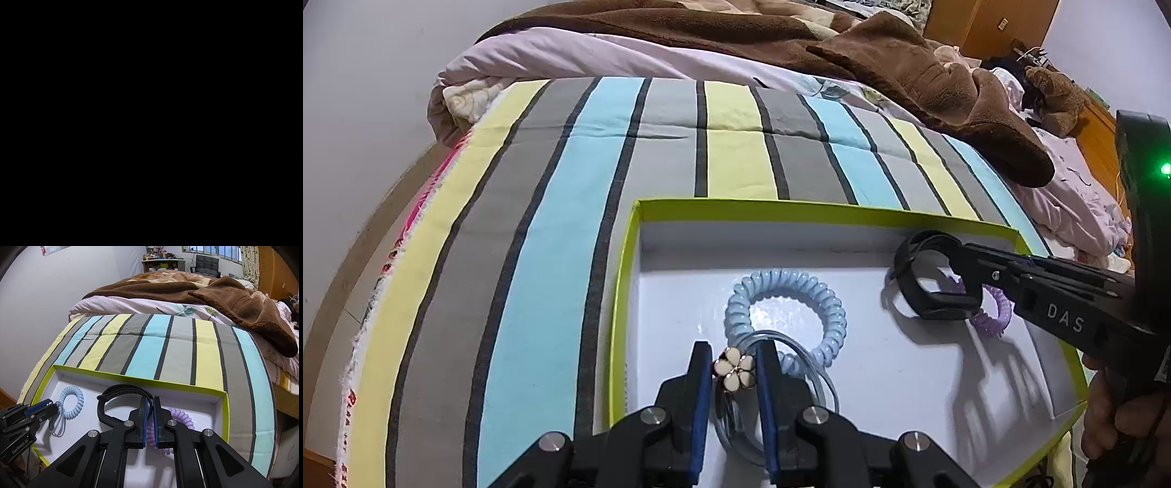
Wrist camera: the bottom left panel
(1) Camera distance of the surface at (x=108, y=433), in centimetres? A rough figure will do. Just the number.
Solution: 7
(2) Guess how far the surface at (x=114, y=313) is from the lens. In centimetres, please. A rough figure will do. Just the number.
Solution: 46
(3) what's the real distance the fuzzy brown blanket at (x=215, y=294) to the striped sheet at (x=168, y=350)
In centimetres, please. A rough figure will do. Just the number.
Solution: 44
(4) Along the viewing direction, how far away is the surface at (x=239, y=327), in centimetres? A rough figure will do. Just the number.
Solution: 29
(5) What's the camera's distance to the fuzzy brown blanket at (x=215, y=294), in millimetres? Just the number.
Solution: 383
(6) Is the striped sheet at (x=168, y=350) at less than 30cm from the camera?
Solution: Yes.
